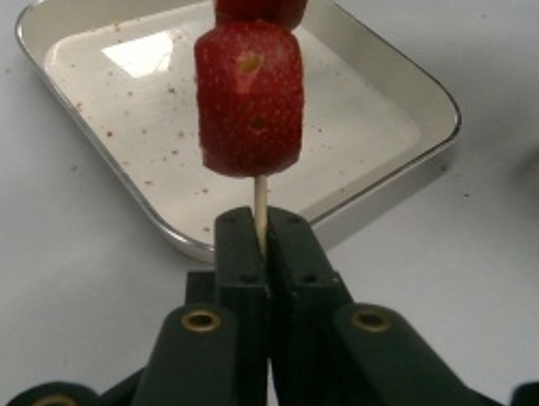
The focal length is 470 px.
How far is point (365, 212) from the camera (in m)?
0.182
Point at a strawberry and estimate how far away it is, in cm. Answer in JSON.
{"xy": [246, 52], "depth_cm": 7.4}
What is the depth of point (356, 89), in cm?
22.3
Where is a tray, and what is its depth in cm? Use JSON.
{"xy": [106, 35], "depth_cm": 21.7}
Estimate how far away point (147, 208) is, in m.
0.144
